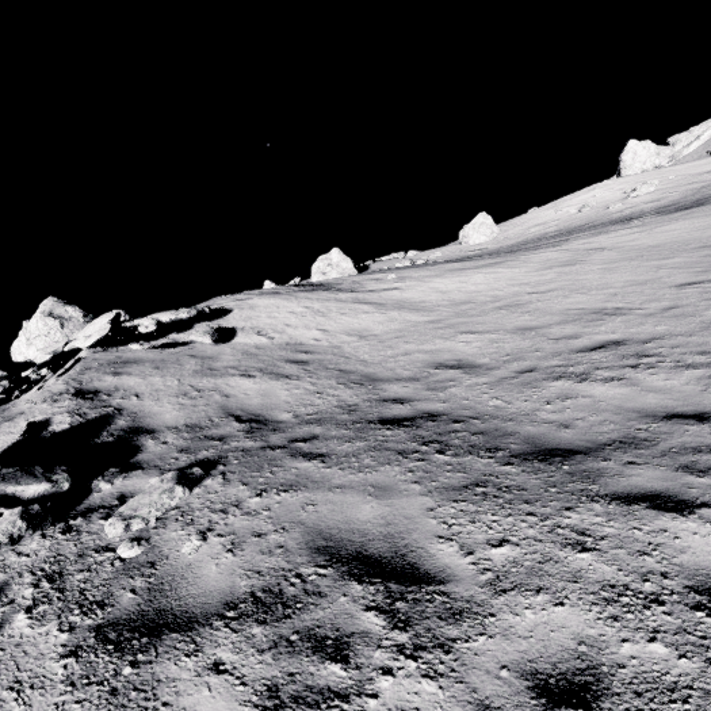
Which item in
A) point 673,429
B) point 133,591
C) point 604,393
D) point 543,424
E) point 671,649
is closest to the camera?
point 671,649

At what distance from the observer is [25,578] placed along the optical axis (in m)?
3.89

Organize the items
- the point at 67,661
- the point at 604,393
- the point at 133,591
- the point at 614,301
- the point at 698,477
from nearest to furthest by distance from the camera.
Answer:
the point at 67,661
the point at 133,591
the point at 698,477
the point at 604,393
the point at 614,301

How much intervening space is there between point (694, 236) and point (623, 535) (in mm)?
17204

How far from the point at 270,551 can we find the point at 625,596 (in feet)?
8.84

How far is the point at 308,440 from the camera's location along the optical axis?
601 centimetres

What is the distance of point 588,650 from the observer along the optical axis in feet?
8.44

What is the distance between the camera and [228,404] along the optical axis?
7.68 m

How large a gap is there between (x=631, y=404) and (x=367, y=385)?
4.23 meters

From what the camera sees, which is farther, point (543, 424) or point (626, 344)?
point (626, 344)

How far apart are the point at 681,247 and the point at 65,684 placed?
1827 centimetres

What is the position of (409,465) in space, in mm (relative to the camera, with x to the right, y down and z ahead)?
(609, 1256, 4916)

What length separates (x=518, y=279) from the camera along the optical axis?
15.5 m

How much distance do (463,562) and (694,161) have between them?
47.3m

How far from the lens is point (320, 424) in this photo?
6.63 m

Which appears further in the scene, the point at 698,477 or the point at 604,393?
the point at 604,393

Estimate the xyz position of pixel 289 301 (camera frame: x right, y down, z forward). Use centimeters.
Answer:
(-249, -199, 1610)

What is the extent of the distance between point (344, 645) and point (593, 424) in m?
4.12

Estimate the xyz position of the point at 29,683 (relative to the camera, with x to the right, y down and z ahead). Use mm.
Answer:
(-2251, 2260, 2887)

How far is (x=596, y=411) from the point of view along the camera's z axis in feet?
18.8

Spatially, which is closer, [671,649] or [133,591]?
[671,649]

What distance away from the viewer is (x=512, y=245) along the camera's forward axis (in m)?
30.9

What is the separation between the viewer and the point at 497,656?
2616mm
